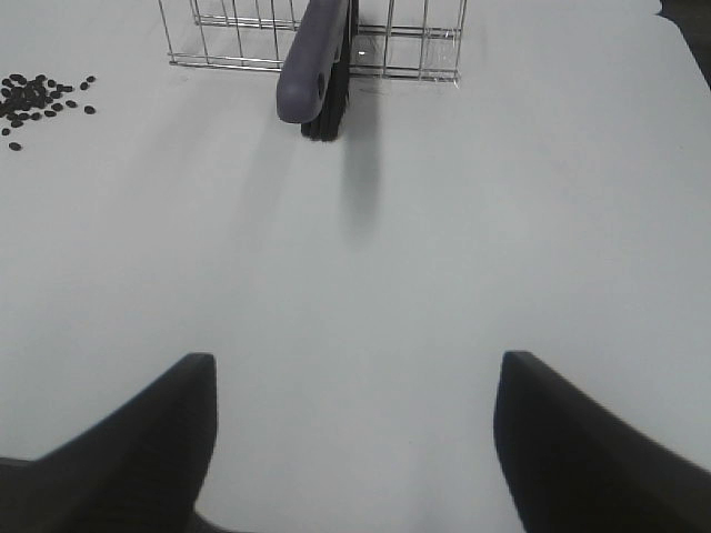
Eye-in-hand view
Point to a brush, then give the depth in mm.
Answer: (316,61), 347 millimetres
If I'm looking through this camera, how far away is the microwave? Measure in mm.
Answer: I can't find the microwave in this picture.
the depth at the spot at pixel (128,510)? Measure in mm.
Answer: 79 millimetres
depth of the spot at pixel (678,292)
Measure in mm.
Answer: 412 millimetres
